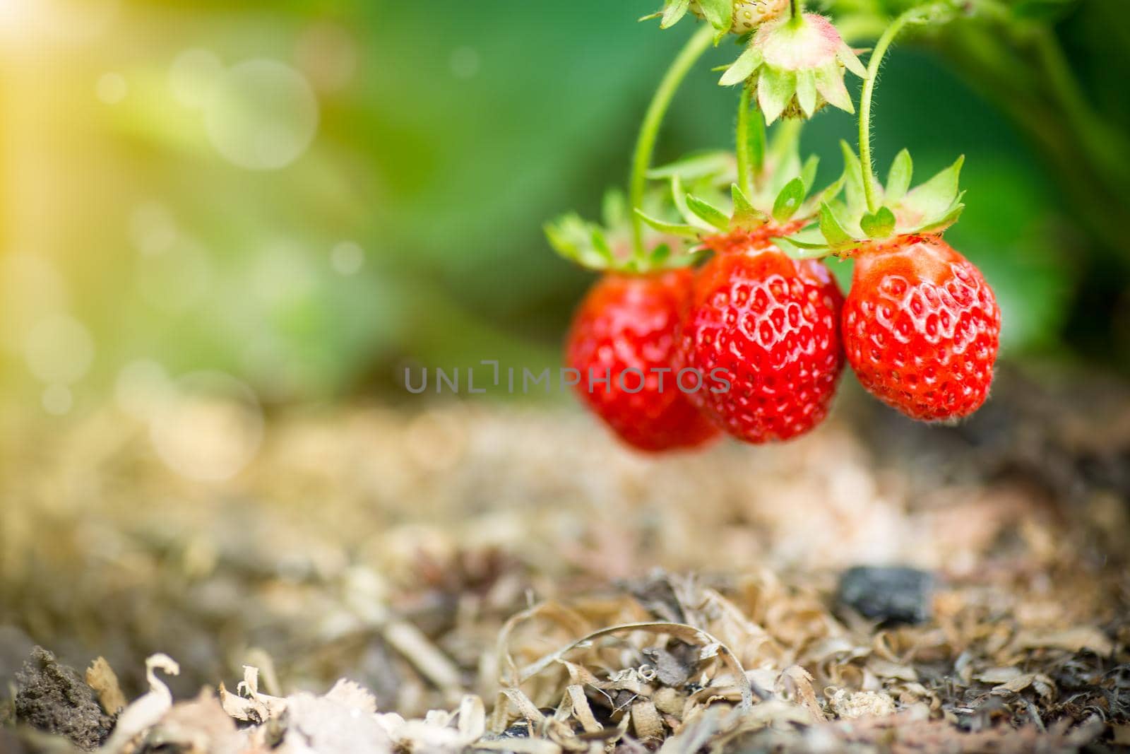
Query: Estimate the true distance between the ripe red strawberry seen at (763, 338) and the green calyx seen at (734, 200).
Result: 2.1 cm.
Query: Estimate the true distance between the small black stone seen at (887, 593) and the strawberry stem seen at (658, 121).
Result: 8.5 cm.
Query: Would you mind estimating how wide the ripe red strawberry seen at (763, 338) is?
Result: 2.4 cm.
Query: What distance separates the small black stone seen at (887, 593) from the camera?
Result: 22.9 cm.
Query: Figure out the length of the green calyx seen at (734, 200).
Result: 3.1 cm.
